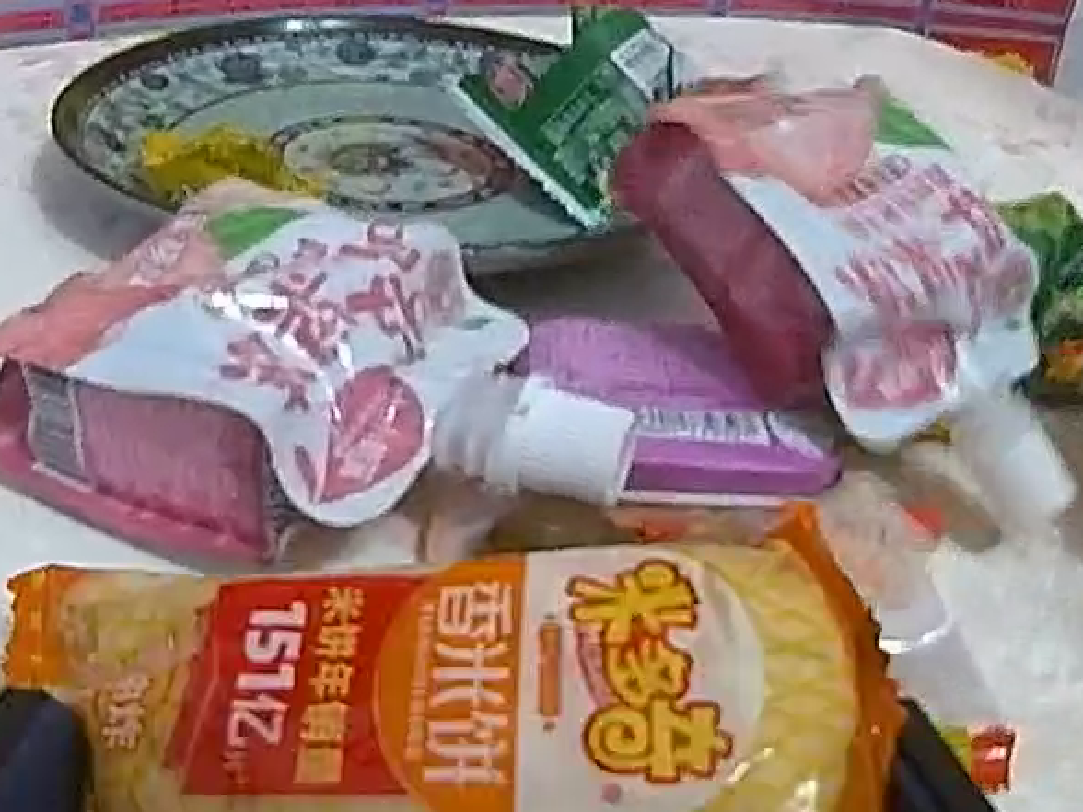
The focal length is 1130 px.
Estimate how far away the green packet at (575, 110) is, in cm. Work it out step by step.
Actual size ~ 5.1 cm
Endpoints: (519, 166), (659, 29)
Size in the image = sqrt((659 - 519)**2 + (166 - 29)**2) = 196 px
Depth = focal length * actual size / size in the image = 1130 * 5.1 / 196 = 29.4 cm
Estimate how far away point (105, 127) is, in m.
0.284
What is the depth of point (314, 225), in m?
0.195
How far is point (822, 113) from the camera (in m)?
0.198
